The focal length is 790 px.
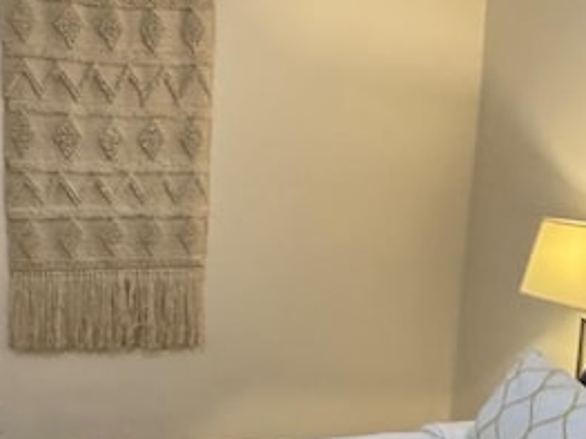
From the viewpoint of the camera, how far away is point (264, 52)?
2.99 meters

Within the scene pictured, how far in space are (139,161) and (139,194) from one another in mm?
120

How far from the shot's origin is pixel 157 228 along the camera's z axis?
2.88 metres

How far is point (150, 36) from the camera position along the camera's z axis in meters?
2.79

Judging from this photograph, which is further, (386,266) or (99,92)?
(386,266)

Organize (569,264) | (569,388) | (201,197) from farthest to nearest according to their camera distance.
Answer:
(201,197) > (569,264) > (569,388)

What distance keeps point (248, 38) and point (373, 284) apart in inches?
43.4

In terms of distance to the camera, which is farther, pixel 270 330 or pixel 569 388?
pixel 270 330

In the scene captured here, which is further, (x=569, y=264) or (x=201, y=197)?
(x=201, y=197)

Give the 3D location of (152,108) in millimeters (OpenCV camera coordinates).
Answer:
(-507, -394, 2820)

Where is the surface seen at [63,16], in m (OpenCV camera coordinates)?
(-0.78, -0.68, 2.67)

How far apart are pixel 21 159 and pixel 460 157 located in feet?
5.75

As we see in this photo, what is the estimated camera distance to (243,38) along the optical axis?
2.95m

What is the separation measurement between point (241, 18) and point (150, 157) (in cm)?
61

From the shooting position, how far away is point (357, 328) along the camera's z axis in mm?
3286

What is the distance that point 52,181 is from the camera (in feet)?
8.92

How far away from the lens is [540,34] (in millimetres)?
3000

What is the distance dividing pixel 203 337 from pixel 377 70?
4.09 feet

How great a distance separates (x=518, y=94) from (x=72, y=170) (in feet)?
5.54

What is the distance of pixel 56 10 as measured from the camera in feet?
8.75

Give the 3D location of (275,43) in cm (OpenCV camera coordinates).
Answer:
(-8, -65, 300)

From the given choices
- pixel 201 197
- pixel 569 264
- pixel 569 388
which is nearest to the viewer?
pixel 569 388

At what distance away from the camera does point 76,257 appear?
2.78m
